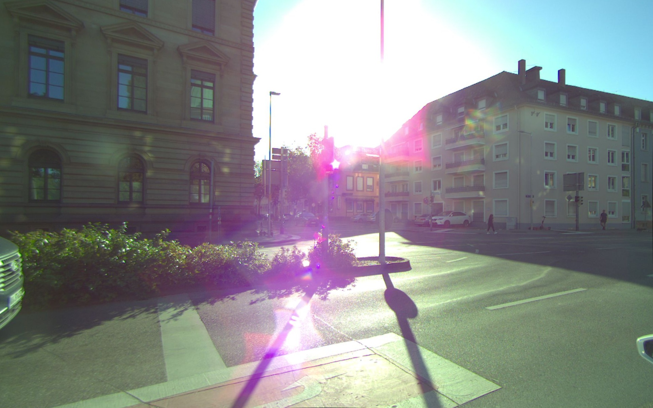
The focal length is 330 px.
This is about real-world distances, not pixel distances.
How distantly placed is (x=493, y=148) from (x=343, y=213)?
2751 centimetres

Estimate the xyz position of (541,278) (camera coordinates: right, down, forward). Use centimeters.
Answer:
(453, 149, 714)

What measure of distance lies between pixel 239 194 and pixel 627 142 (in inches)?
1674

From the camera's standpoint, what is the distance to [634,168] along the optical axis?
124 ft

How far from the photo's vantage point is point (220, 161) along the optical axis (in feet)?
63.7

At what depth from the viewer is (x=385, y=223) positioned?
9416 mm

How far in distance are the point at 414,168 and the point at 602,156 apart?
779 inches

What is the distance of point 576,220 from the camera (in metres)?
33.8

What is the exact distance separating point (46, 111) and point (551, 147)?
127ft

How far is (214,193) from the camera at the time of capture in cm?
1926

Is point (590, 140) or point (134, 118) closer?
point (134, 118)

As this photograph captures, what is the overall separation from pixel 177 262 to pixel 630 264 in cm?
1159

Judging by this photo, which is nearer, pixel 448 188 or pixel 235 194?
pixel 235 194

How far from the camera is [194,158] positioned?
19.1 m

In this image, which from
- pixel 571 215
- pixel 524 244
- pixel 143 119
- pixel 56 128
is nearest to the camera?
pixel 524 244

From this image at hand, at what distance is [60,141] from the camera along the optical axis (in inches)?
616

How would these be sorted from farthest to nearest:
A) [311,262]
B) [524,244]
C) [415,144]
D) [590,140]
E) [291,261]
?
1. [415,144]
2. [590,140]
3. [524,244]
4. [311,262]
5. [291,261]

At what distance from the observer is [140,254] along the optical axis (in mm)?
6004

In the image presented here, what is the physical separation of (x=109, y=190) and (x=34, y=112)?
4325mm

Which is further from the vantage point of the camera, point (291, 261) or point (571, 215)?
point (571, 215)

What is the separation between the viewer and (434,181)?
135 feet

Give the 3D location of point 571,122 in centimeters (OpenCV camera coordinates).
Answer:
(2431, -808, 3353)

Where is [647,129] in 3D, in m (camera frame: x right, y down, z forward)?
(36.50, -8.46, 38.41)
